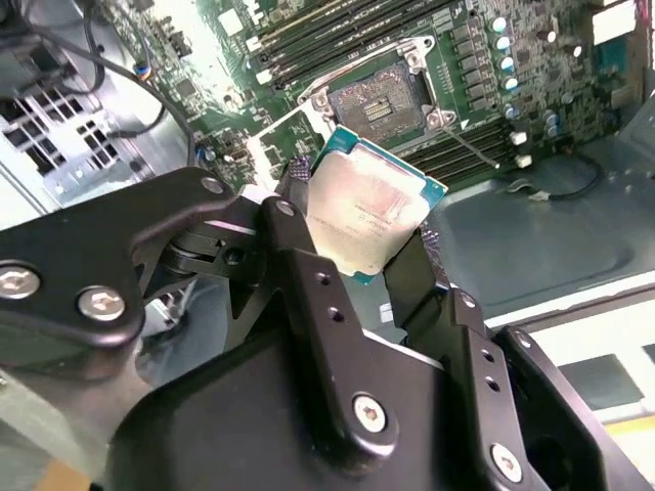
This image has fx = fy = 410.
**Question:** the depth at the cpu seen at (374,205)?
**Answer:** about 14.2 cm

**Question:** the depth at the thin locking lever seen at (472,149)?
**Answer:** about 31.4 cm

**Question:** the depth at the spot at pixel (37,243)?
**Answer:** about 6.4 cm

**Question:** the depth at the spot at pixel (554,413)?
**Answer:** about 9.2 cm

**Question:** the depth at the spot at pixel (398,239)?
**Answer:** about 15.0 cm

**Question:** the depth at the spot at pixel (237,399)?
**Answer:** about 6.1 cm

